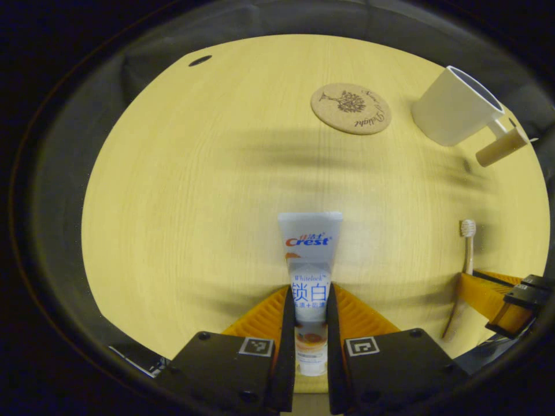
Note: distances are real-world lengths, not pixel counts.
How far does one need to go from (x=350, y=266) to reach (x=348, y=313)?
2.30 inches

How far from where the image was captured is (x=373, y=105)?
167mm

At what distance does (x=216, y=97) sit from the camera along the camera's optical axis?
201 millimetres

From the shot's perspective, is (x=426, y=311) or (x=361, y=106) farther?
(x=361, y=106)

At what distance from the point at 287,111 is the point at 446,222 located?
0.222 meters

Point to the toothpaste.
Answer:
[310, 254]

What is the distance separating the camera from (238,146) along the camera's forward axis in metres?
0.180

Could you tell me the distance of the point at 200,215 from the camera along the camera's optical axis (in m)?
0.172

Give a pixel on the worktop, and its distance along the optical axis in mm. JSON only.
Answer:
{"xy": [195, 190], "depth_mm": 177}

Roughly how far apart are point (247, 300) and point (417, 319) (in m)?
0.179

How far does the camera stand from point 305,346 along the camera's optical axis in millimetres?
103

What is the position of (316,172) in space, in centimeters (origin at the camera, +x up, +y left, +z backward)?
(3.7, -3.5, -16.3)

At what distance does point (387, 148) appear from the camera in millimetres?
158

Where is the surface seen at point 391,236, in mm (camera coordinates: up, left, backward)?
(-29, -102, -143)

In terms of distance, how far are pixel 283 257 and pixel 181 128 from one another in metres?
0.215

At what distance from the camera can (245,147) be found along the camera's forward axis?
0.178 metres

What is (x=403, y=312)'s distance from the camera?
124 mm

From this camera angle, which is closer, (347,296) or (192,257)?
(347,296)

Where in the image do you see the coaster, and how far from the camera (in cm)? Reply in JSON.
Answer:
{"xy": [351, 108], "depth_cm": 16.9}

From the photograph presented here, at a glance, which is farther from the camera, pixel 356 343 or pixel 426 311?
pixel 426 311
